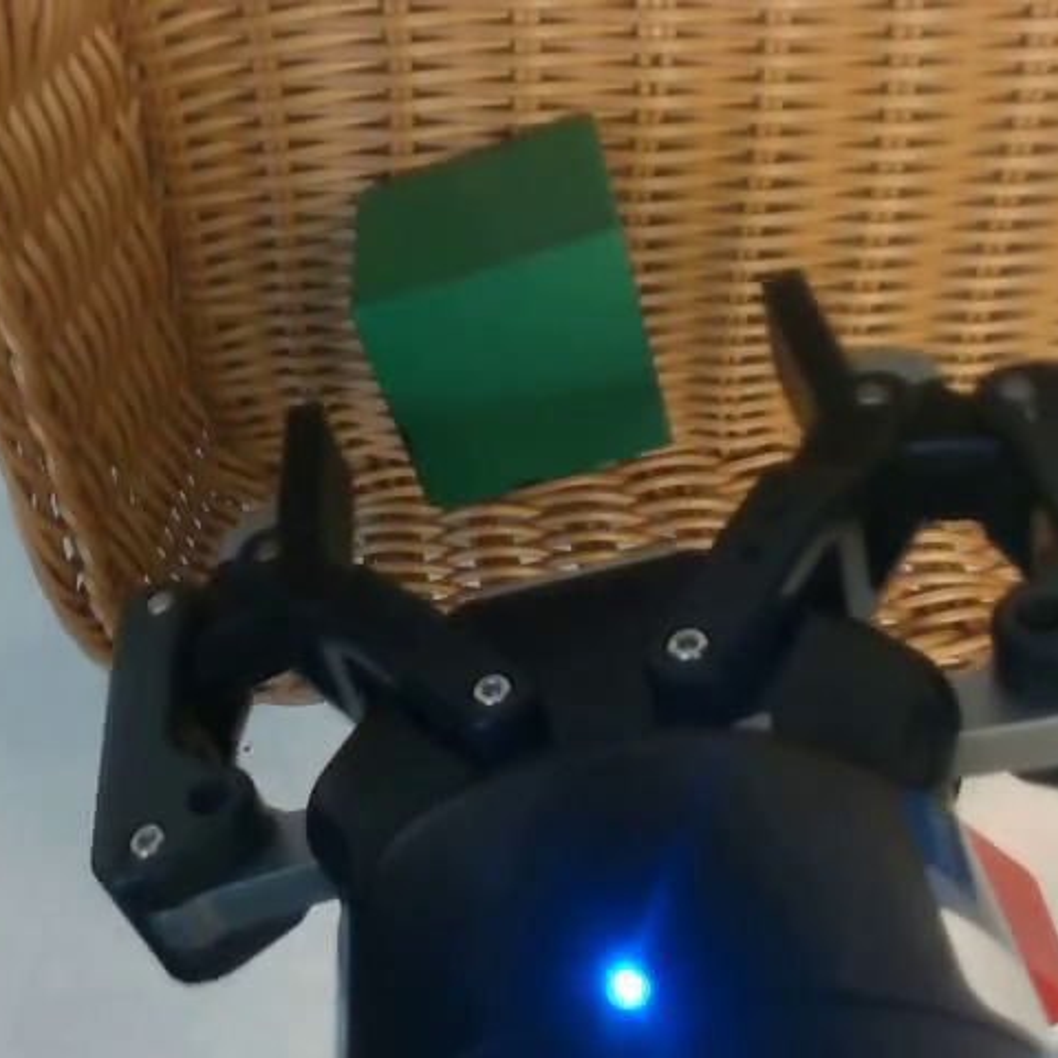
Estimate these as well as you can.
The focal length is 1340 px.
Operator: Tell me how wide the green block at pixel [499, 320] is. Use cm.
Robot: 5.0
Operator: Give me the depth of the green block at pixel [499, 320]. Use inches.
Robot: 9.7
